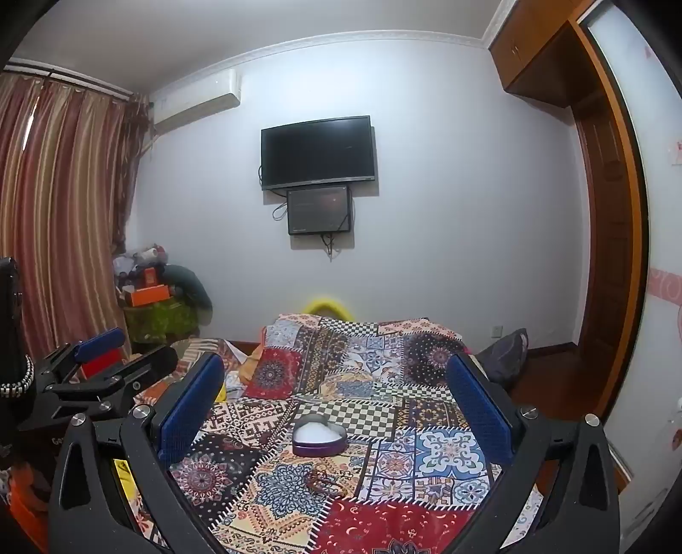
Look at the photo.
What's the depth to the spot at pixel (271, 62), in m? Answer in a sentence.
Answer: From the lens, the spot at pixel (271, 62) is about 1.464 meters away.
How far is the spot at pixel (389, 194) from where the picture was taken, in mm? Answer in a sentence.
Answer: The distance between the lens and the spot at pixel (389, 194) is 1547 millimeters.
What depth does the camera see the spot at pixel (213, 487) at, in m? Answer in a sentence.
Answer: Measured from the camera, the spot at pixel (213, 487) is 0.291 meters away.
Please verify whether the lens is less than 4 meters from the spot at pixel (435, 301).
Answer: Yes
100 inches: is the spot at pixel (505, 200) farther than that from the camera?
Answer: No
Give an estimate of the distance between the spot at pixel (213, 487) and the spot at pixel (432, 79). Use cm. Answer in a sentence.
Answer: The actual distance between the spot at pixel (213, 487) and the spot at pixel (432, 79) is close to 220.7 centimeters.
